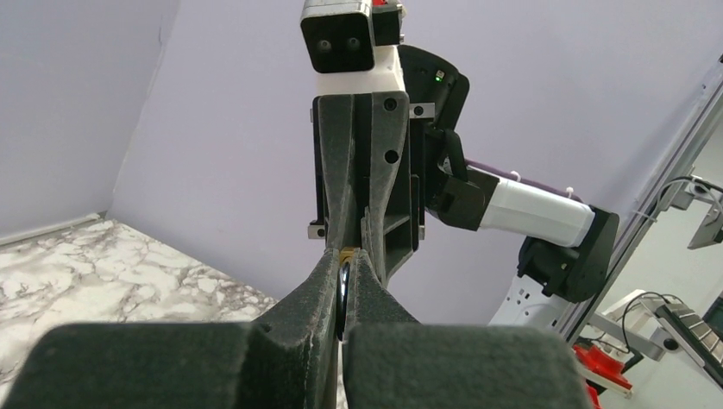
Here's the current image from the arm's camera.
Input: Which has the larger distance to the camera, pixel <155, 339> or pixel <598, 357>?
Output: Pixel <598, 357>
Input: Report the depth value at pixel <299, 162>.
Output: 81.5 centimeters
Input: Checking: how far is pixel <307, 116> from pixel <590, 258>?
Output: 58.4 centimeters
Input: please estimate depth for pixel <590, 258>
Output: 45.3 centimeters
